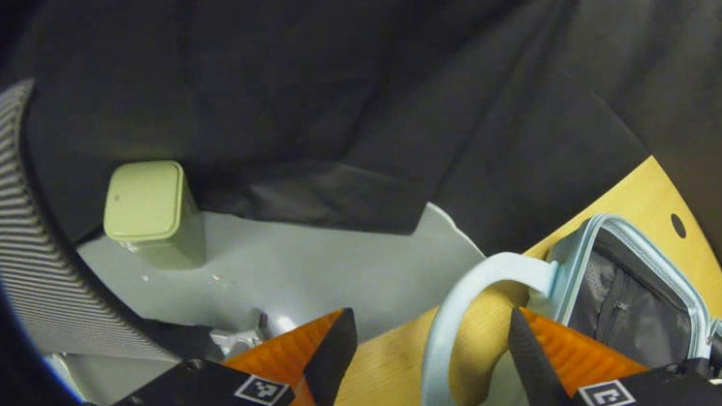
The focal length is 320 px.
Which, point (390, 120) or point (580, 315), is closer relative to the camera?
point (580, 315)

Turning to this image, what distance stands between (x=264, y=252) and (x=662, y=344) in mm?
847

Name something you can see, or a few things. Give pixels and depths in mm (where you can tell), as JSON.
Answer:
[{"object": "grey floor", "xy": [286, 276], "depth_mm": 801}, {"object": "suitcase", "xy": [636, 249], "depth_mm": 176}, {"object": "pale green box", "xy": [146, 209]}]

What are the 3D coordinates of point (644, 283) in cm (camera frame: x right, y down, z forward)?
(24.3, 8.9, 17.9)

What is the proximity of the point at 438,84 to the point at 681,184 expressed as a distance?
1.920ft

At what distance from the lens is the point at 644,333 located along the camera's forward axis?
0.511 ft

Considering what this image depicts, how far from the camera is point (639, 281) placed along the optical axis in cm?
18.2

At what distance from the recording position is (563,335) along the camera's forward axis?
9.4 centimetres

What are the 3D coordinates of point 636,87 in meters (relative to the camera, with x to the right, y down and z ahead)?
(0.529, -0.265, 0.391)

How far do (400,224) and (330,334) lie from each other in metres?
0.841

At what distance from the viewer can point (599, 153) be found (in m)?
0.533

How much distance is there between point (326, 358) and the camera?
0.108 m

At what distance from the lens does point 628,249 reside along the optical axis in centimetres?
17.9

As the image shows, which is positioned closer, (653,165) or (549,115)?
(653,165)

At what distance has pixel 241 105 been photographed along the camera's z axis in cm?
47.8

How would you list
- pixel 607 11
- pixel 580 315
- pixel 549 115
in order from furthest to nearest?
pixel 549 115
pixel 607 11
pixel 580 315

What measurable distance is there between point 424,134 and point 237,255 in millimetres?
602

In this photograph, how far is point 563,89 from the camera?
527 millimetres
